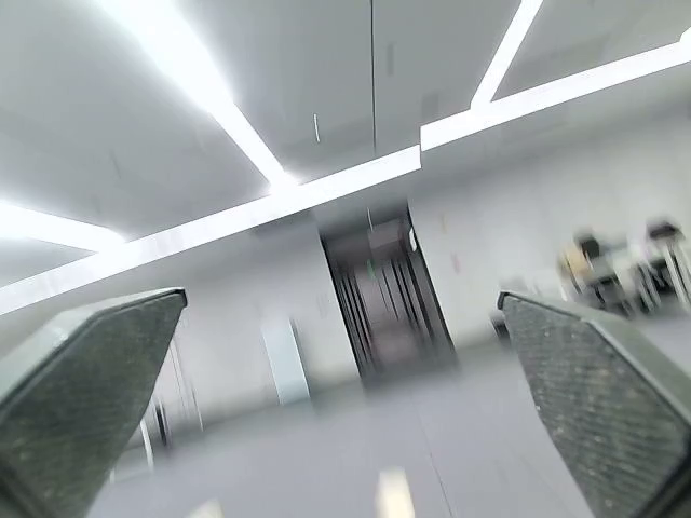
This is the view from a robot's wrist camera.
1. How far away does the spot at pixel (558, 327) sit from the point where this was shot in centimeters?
about 6.8 centimeters
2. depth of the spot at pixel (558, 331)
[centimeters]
about 6.8 centimeters
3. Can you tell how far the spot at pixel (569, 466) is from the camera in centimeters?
about 6.7 centimeters
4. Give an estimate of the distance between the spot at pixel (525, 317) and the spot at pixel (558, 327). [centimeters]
about 1.2 centimeters
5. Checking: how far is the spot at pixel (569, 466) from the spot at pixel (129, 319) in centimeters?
about 9.6 centimeters
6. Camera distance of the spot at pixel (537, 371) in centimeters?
about 7.6 centimeters
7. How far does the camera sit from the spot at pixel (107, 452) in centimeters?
about 6.2 centimeters
